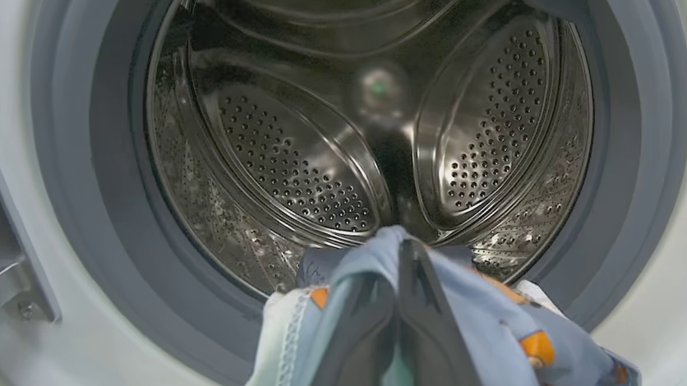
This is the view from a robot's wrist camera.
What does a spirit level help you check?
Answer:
It helps you check whether a surface is level or upright.
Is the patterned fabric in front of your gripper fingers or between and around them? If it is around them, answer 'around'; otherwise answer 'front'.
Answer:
Around
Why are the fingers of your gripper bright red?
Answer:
They aren't red; they're black.
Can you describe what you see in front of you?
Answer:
I'm looking into the open front of a washing machine, with a shiny perforated metal drum and a grey ring around the opening. Below the middle, my dark gripper fingers are at some light blue fabric with orange patches. Some white cloth shows beside it.
So which is further, the surface at (39,379) or the surface at (615,277)?
Answer:
The surface at (39,379)
Looking at this photo, what's the depth of the grey gasket at (621,141)? No need to be exact.
Answer:
Approximately 183 millimetres
whats closer to the camera the surface at (84,217) or the surface at (71,29)
Answer:
The surface at (71,29)
